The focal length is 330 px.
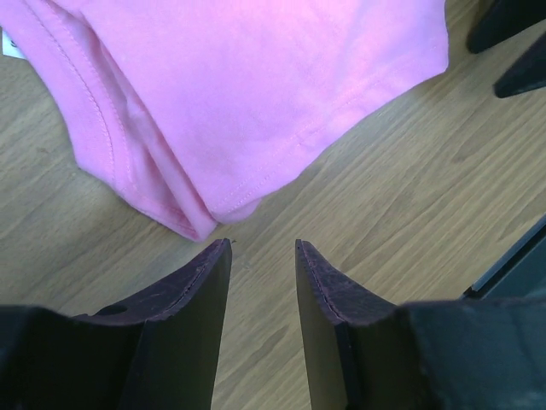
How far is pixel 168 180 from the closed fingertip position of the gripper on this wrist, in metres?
0.059

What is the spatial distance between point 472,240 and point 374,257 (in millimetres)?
94

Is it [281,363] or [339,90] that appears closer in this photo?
[339,90]

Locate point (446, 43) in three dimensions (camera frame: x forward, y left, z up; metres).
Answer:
(0.213, -0.111, 0.108)

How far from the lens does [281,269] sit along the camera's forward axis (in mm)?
223

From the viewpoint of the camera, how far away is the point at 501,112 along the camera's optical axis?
25.0 cm

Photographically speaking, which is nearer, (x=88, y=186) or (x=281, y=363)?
(x=88, y=186)

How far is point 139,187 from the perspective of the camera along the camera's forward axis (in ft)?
0.580

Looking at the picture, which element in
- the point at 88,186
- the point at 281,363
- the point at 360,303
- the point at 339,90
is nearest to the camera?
the point at 360,303

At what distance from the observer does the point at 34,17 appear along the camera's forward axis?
147mm

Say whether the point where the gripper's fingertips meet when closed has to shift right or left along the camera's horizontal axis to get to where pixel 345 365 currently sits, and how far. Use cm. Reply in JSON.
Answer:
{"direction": "right", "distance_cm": 1.8}

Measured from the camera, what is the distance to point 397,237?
248mm

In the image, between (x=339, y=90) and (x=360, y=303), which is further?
(x=339, y=90)

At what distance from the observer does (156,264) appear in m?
0.195

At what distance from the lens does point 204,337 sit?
0.325 feet

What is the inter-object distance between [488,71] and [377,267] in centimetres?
16.2

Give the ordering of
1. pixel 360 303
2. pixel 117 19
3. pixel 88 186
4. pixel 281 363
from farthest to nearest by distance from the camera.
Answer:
1. pixel 281 363
2. pixel 88 186
3. pixel 117 19
4. pixel 360 303

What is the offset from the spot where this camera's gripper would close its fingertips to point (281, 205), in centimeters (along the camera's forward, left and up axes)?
(6.2, -1.0, 1.9)

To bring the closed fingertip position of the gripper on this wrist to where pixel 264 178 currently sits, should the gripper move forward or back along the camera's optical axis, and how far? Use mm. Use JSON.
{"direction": "forward", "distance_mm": 29}

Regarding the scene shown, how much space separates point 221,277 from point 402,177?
161mm

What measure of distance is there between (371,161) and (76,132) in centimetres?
17.4

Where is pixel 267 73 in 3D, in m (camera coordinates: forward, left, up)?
(0.175, 0.004, 0.071)

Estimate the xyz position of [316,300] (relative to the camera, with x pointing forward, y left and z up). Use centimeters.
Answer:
(8.2, -1.0, -2.2)

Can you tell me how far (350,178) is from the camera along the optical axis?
22.3 cm

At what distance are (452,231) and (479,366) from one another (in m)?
0.263

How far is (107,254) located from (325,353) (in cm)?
15.6

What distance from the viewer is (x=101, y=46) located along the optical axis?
156 millimetres
